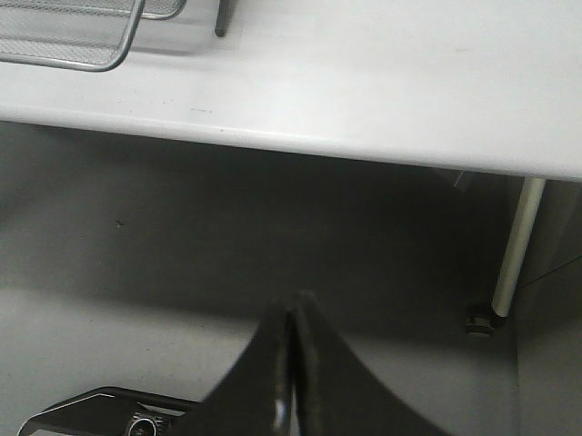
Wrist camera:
Order point <283, 21> and point <115, 274> by distance to the camera: which is closest?
A: point <115, 274>
B: point <283, 21>
B
Where along the depth axis is point <235, 262>, counting from the camera?
A: 113 centimetres
B: 52 centimetres
C: 77 centimetres
D: 166 centimetres
A
Going by depth from the camera, is point <14, 143> the nearer one relative to point <65, 395>?
A: No
B: Yes
A
